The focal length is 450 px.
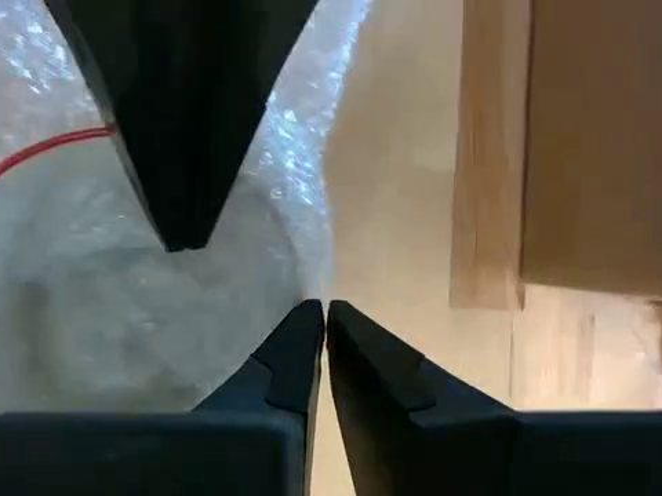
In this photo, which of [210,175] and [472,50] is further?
[472,50]

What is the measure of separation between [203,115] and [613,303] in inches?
10.23

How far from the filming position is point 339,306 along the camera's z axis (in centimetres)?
10.0

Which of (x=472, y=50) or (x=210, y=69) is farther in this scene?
(x=472, y=50)

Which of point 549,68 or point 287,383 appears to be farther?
point 549,68

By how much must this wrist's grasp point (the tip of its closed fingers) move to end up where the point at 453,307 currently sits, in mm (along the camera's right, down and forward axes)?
(59, 11, 120)

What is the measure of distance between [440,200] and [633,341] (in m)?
0.15

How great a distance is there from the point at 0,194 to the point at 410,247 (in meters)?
0.17

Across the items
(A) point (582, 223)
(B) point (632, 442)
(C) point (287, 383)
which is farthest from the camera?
(A) point (582, 223)

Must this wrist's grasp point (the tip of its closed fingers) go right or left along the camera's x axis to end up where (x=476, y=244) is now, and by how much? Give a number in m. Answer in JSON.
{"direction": "right", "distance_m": 0.071}

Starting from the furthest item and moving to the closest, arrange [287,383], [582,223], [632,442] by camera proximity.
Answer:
[582,223] > [287,383] > [632,442]

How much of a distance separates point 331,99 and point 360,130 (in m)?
0.02

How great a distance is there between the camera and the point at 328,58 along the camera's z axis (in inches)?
7.81

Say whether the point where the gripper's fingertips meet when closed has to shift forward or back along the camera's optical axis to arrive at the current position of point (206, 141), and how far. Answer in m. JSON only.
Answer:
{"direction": "back", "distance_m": 0.028}

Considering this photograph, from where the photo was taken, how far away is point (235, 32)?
6.9cm

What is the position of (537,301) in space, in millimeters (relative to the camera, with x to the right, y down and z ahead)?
(108, 28, 245)

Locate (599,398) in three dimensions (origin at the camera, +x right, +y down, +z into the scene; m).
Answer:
(0.150, 0.085, 0.262)

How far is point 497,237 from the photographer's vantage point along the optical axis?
0.23 meters

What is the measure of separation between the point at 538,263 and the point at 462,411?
0.646 feet

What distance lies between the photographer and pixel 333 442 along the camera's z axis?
0.696ft

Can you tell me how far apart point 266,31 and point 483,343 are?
207 millimetres

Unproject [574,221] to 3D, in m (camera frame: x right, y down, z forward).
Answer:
(0.116, -0.013, 0.223)

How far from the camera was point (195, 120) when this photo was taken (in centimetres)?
7.8

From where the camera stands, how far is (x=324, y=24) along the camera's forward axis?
196 mm

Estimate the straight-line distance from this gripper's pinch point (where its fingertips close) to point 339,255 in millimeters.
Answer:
100

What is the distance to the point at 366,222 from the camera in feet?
0.70

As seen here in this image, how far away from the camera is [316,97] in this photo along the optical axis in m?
0.20
